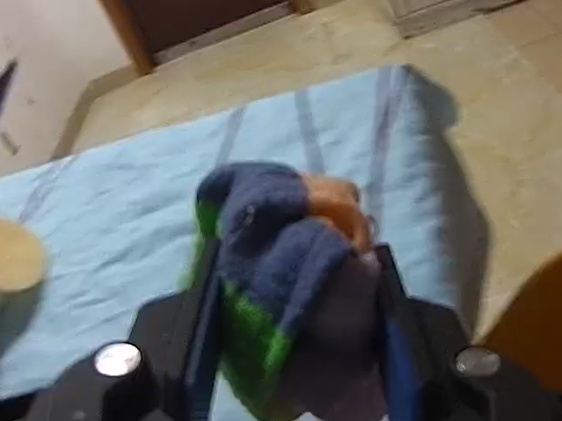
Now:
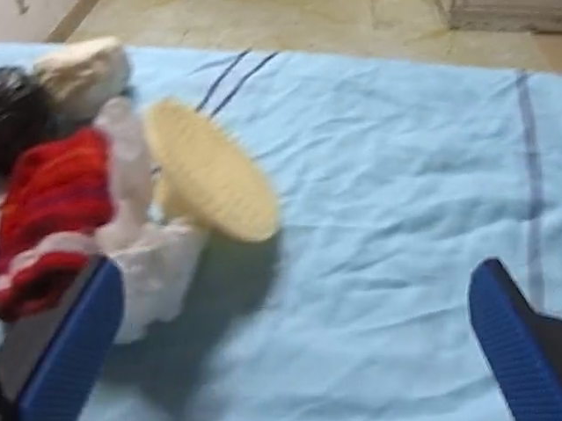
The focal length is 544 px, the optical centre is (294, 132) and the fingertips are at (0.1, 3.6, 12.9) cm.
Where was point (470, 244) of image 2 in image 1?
[150, 263]
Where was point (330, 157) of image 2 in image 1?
[85, 223]
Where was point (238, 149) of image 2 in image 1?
[33, 234]
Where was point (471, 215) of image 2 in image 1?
[156, 241]
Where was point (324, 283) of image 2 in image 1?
[60, 308]
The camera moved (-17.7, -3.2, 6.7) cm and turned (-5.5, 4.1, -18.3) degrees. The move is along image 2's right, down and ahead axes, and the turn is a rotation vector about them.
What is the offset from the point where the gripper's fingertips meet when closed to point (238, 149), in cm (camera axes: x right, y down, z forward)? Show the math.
In image 1: (33, 234)
Lens distortion: too large to triangulate
Estimated depth ~ 24.0 cm
Right of the camera = (x - centre x) * depth / focal length = (238 - 294) * 24.0 / 544 = -2.5 cm
Down from the camera = (y - centre y) * depth / focal length = (149 - 132) * 24.0 / 544 = 0.8 cm
Offset = (right, down, depth) - fingertips = (-2.5, 0.8, 24.0) - (0.1, 3.6, 12.9) = (-2.6, -2.8, 11.1) cm
Is that point where the fingertips would close? no
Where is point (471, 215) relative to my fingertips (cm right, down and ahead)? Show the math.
In image 1: (156, 241)
Lens distortion: small
Without the rotation = (156, 241) rotated by (5.5, -4.1, 18.3) degrees = (96, 135)
Disparity in x = 96 - 471 = -375 px
Pixels from centre = 96 - 294 = -198 px
Depth = (focal length * move right - pixels from centre * move ahead) / disparity = (544 * (-17.7) - (-198) * 6.7) / (-375) = (-9628.8 - (-1326.6)) / (-375) = -8302.2 / (-375) = 22.1 cm
Right of the camera ~ 7.5 cm
Down from the camera ~ 3.5 cm
Offset = (right, down, depth) - fingertips = (7.5, 3.5, 22.1) - (0.1, 3.6, 12.9) = (7.4, -0.1, 9.2) cm
Is that point where the fingertips would close? no
